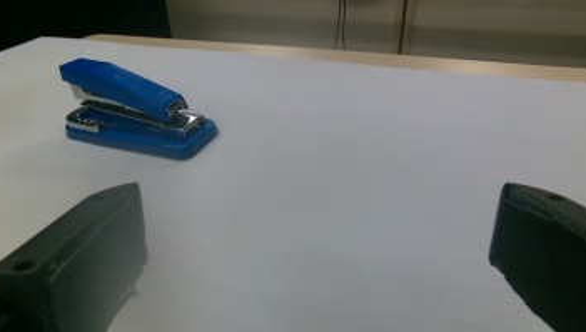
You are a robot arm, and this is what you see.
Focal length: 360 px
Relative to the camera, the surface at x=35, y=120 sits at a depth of 33.7 centimeters.
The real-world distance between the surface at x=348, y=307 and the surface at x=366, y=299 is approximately 1.0 centimeters.
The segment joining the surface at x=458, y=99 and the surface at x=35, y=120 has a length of 38.9 centimeters.
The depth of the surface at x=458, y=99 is 32.0 centimeters.
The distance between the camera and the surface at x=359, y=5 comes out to 141.7 centimeters.
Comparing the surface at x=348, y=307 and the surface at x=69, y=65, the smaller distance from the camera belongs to the surface at x=348, y=307.
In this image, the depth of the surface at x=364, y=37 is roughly 147.8 centimeters.
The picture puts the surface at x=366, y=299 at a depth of 16.7 centimeters.
